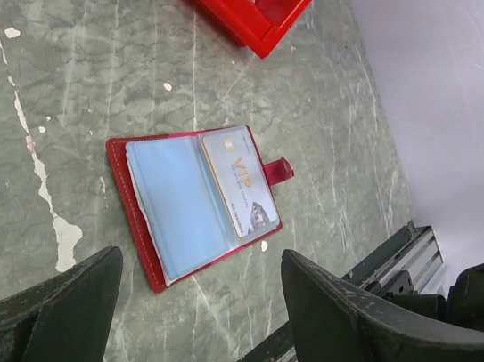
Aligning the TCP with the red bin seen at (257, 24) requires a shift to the right.
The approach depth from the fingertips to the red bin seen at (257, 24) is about 242 mm.
